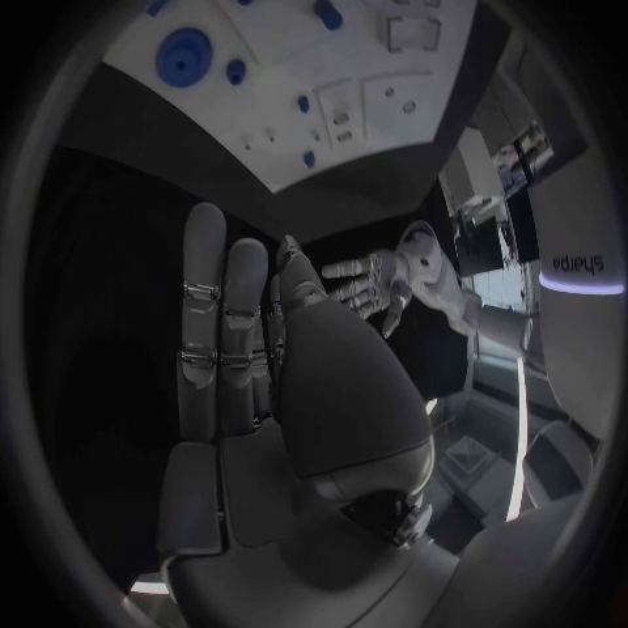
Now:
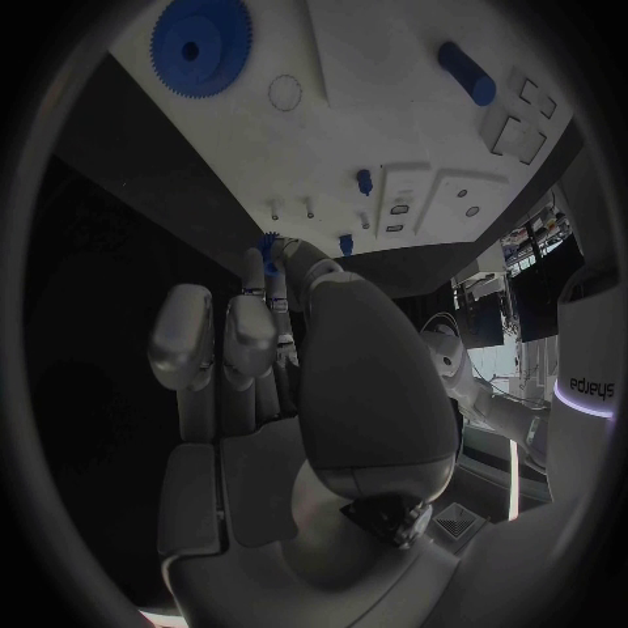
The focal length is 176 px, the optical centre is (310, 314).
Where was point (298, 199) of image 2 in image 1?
[262, 131]
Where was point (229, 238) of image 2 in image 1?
[219, 177]
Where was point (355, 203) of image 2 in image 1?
[305, 124]
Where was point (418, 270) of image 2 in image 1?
[389, 180]
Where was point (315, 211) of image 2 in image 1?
[275, 135]
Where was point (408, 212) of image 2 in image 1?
[350, 120]
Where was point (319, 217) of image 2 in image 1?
[279, 140]
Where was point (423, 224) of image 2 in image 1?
[368, 128]
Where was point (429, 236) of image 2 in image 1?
[382, 139]
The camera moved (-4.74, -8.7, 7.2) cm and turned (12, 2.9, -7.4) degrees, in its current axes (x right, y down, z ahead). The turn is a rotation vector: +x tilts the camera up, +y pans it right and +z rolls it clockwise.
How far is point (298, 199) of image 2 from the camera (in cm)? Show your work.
Same point in image 1: (262, 131)
Lens distortion: too large to triangulate
Estimated depth ≈ 18.4 cm
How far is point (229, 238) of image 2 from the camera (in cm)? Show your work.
Same point in image 1: (219, 177)
Lens distortion: too large to triangulate
Estimated depth ≈ 24.5 cm
